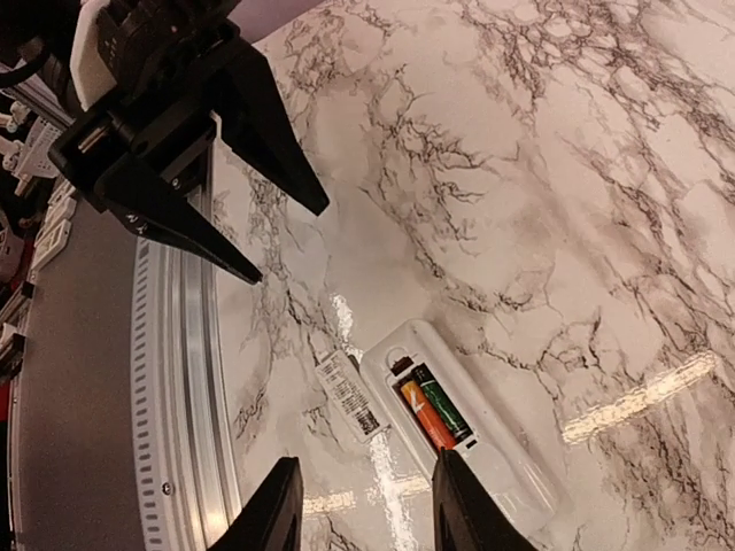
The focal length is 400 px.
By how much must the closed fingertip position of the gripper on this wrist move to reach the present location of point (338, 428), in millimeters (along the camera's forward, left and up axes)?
(133, 15, -43)

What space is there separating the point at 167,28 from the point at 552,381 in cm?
21.6

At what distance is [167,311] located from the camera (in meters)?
0.340

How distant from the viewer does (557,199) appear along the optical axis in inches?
8.67

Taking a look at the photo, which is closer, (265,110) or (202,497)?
(265,110)

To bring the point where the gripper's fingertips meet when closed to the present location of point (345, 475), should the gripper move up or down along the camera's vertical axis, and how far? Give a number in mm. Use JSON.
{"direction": "down", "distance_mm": 69}

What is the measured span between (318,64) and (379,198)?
0.708ft

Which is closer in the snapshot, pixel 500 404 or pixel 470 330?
pixel 500 404

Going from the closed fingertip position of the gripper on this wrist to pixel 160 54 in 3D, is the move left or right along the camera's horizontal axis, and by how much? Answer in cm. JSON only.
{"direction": "left", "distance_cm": 5.3}

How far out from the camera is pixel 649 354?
0.165m

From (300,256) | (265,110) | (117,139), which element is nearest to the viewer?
(117,139)

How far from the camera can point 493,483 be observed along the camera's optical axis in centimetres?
16.0

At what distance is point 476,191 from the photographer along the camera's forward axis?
0.815 feet

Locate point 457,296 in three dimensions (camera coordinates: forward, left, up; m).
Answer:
(0.227, -0.058, -0.014)

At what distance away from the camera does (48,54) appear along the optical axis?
0.416ft

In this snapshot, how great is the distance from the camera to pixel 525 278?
0.696ft

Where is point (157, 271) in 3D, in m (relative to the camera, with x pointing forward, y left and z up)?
(0.373, 0.207, 0.002)

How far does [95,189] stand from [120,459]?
30.6 cm

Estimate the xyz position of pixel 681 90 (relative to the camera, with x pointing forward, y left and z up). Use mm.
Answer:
(200, -236, 133)

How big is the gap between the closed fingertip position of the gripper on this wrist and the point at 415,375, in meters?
0.109

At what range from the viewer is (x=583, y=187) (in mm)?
215

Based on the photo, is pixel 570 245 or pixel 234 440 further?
pixel 234 440

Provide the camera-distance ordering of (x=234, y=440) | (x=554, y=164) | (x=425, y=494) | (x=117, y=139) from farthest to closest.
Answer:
(x=234, y=440)
(x=554, y=164)
(x=425, y=494)
(x=117, y=139)

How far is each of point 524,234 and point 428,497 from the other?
160 millimetres

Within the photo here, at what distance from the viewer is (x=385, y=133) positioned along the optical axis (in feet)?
1.000

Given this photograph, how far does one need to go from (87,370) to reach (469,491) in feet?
1.513

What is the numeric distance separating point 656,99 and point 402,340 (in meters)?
0.248
